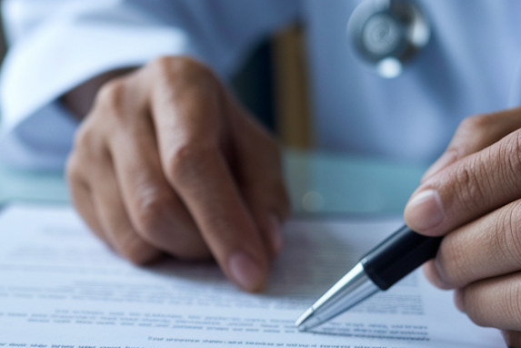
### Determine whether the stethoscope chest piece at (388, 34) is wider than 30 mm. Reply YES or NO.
YES

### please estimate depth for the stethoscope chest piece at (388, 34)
It's 539 mm away.

